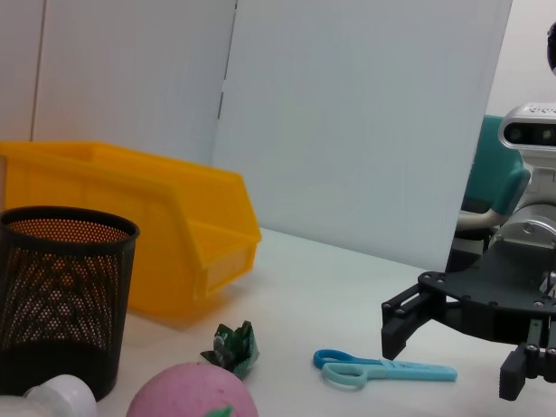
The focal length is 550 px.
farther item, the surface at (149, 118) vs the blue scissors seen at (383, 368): The surface at (149, 118).
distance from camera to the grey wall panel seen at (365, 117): 32.8 inches.
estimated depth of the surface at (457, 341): 21.9 inches.
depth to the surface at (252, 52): 34.3 inches.
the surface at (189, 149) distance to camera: 33.1 inches.
